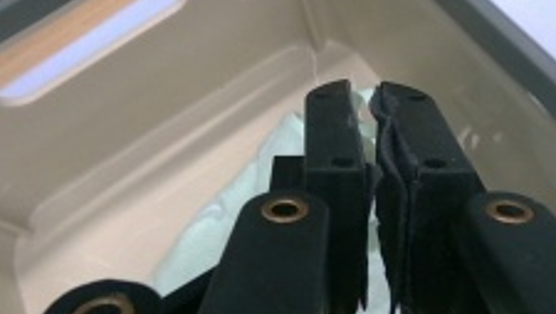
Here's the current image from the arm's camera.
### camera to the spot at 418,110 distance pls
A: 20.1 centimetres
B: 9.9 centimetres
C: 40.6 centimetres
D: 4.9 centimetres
B: 9.9 centimetres

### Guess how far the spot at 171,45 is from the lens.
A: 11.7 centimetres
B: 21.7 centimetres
B: 21.7 centimetres

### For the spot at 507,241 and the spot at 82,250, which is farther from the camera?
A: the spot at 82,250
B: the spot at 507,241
A: the spot at 82,250

